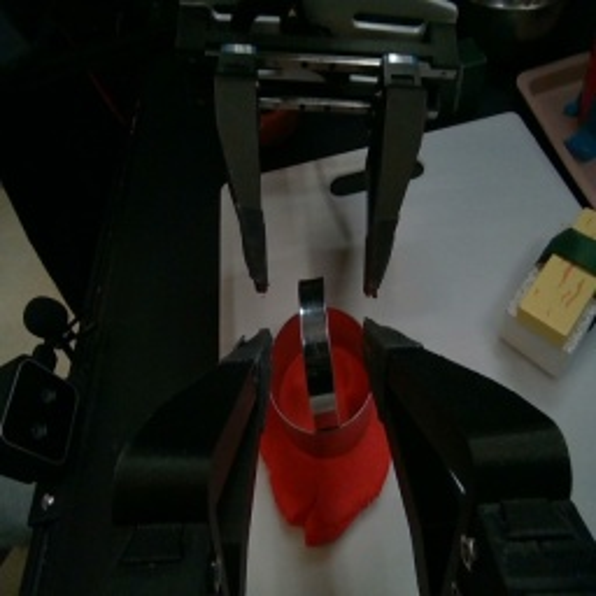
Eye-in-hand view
1. Measure how far point (555,192) and point (199,133) are from each other. (in centimetres) Roughly is fine. Spell it out.
thirty-four centimetres
2. Give the pixel coordinates of a yellow block.
(555,292)
3. Work out how far point (19,466) is from point (278,192). (in centimetres) Roughly is fine. Spell it out.
twenty-four centimetres
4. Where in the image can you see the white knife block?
white knife block not found
